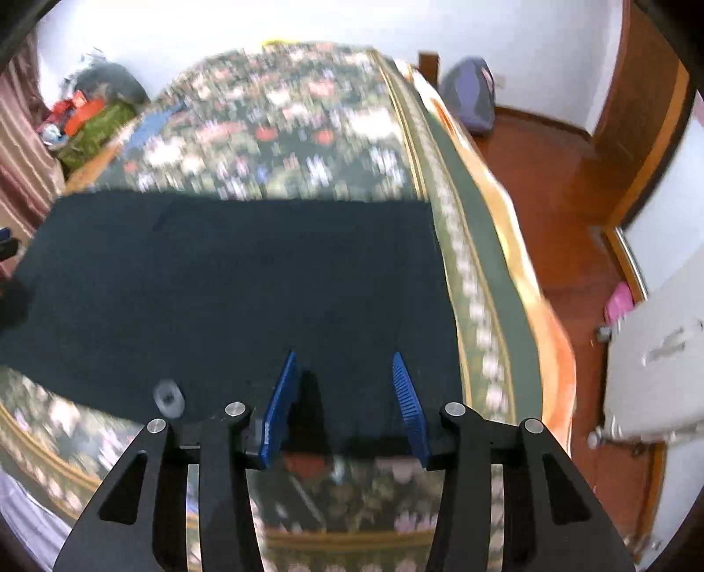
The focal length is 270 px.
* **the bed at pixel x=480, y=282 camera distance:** 174 millimeters
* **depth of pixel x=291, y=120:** 302 millimeters
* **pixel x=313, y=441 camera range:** 126 millimeters
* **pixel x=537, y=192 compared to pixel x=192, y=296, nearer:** pixel x=192, y=296
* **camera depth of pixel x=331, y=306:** 160 millimeters
